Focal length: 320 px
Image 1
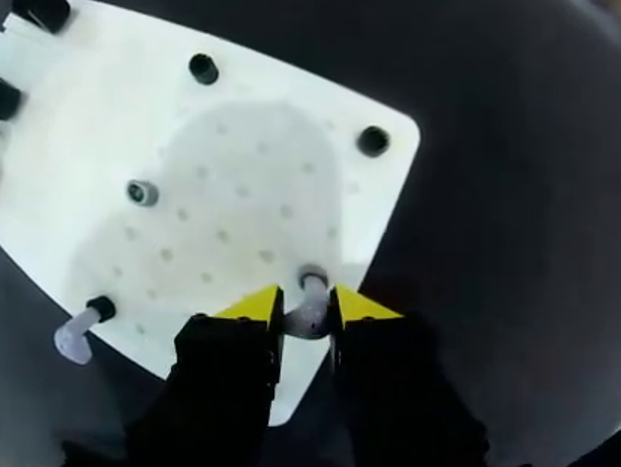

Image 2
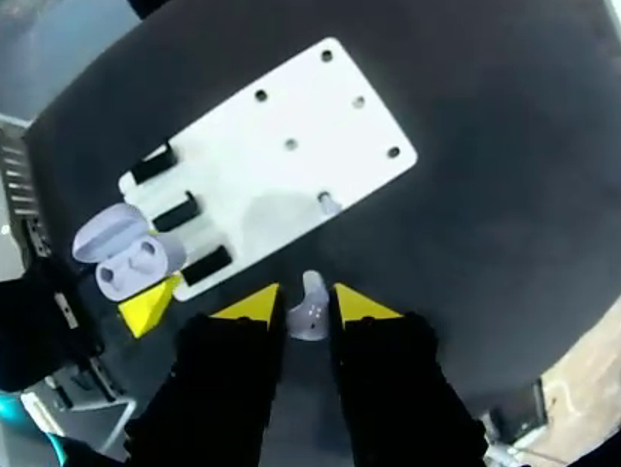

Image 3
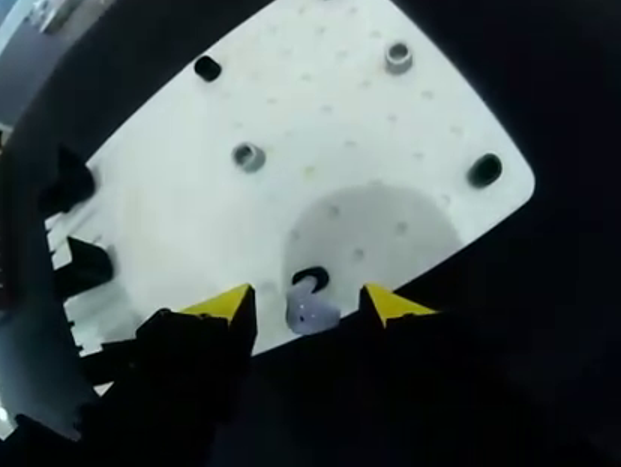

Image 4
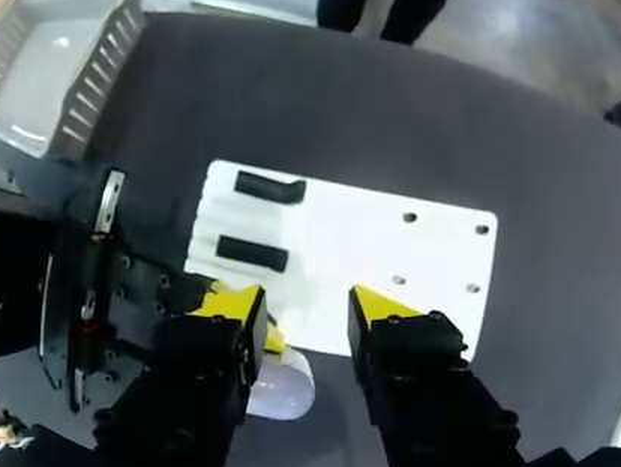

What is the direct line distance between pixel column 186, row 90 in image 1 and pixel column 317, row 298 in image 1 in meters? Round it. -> The distance from pixel column 186, row 90 in image 1 to pixel column 317, row 298 in image 1 is 0.10m.
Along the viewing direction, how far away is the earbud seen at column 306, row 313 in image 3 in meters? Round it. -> The range from the camera to the earbud seen at column 306, row 313 in image 3 is 0.10m.
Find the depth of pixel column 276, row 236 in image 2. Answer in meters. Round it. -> The depth of pixel column 276, row 236 in image 2 is 0.31m.
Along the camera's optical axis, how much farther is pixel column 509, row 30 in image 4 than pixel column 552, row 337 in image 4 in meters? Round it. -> The front-to-back separation from pixel column 552, row 337 in image 4 back to pixel column 509, row 30 in image 4 is 0.76m.
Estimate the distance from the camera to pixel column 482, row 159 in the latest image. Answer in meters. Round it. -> In camera coordinates, pixel column 482, row 159 in the latest image has a depth of 0.30m.
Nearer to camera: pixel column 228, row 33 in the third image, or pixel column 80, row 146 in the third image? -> Of pixel column 228, row 33 in the third image and pixel column 80, row 146 in the third image, the one in front from the camera's view is pixel column 228, row 33 in the third image.
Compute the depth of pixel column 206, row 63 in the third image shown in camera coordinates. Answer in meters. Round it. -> The distance between the lens and pixel column 206, row 63 in the third image shown is 0.14m.
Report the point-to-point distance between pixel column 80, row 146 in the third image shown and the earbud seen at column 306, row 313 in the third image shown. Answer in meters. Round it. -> A straight line from pixel column 80, row 146 in the third image shown to the earbud seen at column 306, row 313 in the third image shown would be 0.23m long.
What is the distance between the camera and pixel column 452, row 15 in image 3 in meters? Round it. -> Measured from the camera, pixel column 452, row 15 in image 3 is 0.12m away.
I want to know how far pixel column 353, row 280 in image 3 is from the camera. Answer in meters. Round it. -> Along the camera's viewing axis, pixel column 353, row 280 in image 3 is 0.13m out.
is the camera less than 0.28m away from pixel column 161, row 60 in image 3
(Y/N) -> Y
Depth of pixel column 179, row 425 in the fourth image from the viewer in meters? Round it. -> The photo places pixel column 179, row 425 in the fourth image at a depth of 0.06m.
